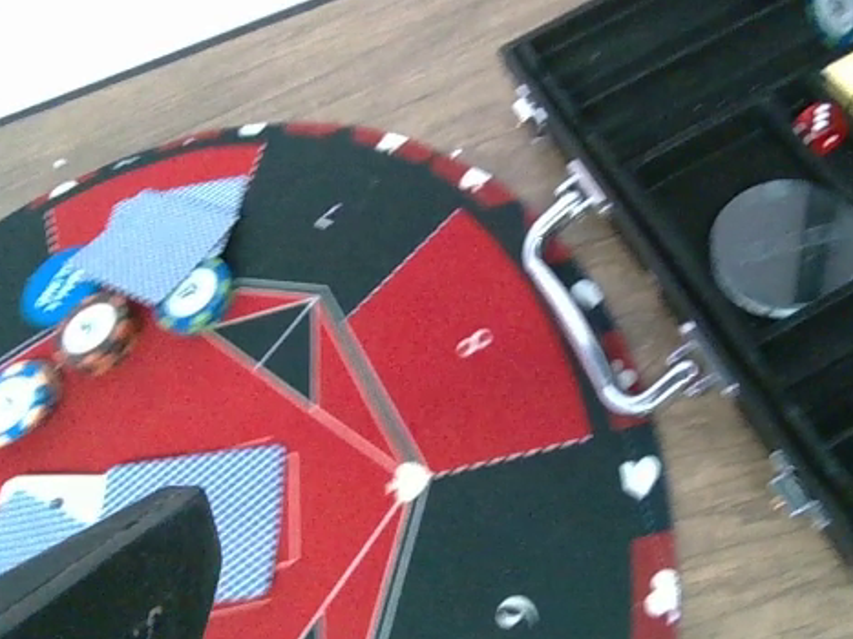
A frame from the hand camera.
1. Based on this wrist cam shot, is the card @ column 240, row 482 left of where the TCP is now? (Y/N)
Y
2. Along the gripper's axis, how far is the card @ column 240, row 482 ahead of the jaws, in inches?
Approximately 7 in.
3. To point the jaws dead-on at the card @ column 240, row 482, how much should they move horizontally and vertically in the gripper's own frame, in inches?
5 in to the left, 5 in down.
